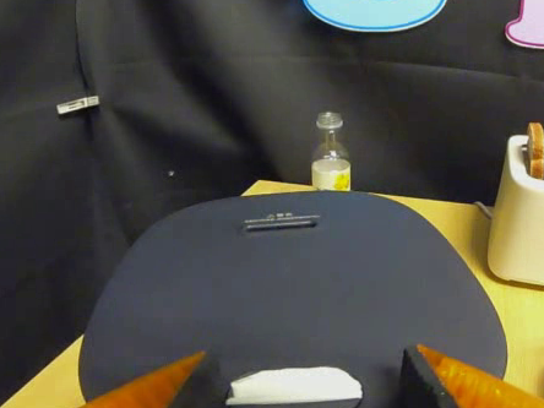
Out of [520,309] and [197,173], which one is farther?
[197,173]

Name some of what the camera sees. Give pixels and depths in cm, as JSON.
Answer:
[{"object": "rice cooker", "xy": [292, 325], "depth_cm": 16.8}, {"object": "pale button", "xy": [294, 387], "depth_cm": 13.4}]

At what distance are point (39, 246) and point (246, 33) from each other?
680 mm

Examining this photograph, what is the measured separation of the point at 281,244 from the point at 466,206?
535 mm

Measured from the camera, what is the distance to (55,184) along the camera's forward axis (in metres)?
0.792

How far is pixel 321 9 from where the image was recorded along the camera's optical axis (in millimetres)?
636

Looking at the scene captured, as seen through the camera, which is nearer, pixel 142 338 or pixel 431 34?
pixel 142 338

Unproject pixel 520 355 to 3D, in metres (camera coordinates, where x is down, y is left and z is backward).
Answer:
(0.185, -0.254, -0.320)

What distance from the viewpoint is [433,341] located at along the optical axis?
150 mm

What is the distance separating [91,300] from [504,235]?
92.2cm

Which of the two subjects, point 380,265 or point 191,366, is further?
point 380,265

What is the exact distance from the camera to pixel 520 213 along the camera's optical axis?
1.235 ft

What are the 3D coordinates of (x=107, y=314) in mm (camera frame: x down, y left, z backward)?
(63, 85, -181)

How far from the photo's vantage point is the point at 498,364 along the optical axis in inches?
5.26

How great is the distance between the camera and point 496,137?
633 millimetres

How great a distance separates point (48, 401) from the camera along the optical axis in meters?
0.326

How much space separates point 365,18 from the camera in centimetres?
61.8

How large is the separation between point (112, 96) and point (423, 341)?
0.880 meters
